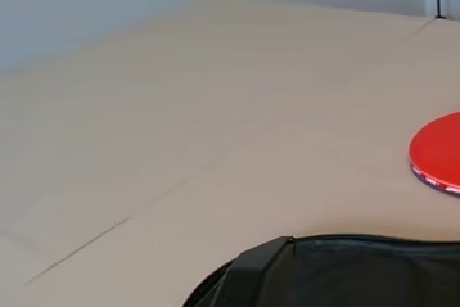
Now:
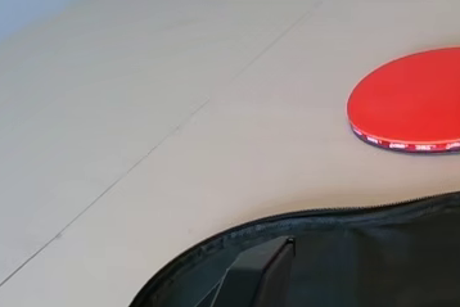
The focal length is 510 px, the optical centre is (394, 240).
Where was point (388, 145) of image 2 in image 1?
[445, 188]
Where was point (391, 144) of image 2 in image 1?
[447, 187]
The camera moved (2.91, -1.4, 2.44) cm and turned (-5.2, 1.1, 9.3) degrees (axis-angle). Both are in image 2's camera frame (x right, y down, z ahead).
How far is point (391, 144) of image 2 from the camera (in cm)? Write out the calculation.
In image 1: (447, 187)
Lens distortion: small
Without the rotation = (447, 187) rotated by (5.2, -1.1, -9.3) degrees = (425, 133)
Disparity in x = 425 − 391 = 34 px
Pixels from centre = 425 − 394 = 31 px
Depth = (focal length × move right − pixels from centre × move ahead) ÷ disparity = (510 × 2.91 − 31 × 2.44) ÷ 34 = (1484.1 − 75.64) ÷ 34 = 1408.46 ÷ 34 = 41.4 cm
